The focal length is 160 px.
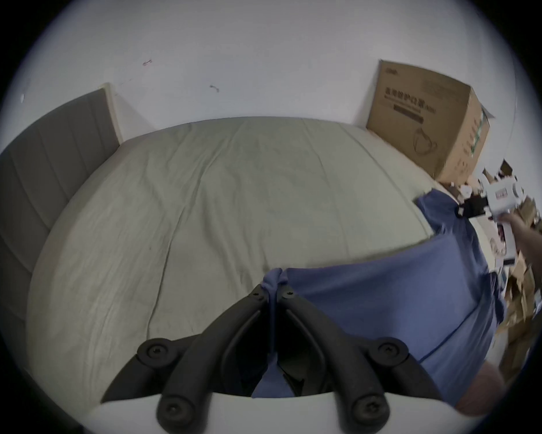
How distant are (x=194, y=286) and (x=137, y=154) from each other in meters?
0.57

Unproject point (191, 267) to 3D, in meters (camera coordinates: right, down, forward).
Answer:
(-0.104, 0.065, 0.192)

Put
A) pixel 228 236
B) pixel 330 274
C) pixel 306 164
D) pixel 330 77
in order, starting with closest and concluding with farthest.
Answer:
1. pixel 330 274
2. pixel 228 236
3. pixel 306 164
4. pixel 330 77

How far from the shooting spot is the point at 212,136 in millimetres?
507

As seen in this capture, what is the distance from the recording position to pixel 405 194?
13.46 inches

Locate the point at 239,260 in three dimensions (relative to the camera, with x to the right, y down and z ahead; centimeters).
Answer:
(-4.0, 5.5, 20.4)

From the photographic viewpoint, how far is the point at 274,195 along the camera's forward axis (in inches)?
11.62

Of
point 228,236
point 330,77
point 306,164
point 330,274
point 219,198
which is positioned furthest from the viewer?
point 330,77

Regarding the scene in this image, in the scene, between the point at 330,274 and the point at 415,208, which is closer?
the point at 330,274

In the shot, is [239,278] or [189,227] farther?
[189,227]

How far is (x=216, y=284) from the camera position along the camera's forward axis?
179mm

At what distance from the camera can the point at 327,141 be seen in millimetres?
523

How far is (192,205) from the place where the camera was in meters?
0.27

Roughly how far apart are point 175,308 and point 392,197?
46.2cm

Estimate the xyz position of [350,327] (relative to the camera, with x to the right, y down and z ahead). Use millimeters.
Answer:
(89, 123, 143)

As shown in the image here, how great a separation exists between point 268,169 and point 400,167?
19.82 inches

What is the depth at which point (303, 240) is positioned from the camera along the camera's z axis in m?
0.23

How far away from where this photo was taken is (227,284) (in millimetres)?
181

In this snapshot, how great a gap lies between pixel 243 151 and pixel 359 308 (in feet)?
1.41

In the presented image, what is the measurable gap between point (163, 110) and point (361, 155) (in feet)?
3.02

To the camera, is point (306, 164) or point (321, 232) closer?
point (321, 232)

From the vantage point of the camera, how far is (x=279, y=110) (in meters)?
0.75

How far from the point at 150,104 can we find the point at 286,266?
3.155 feet
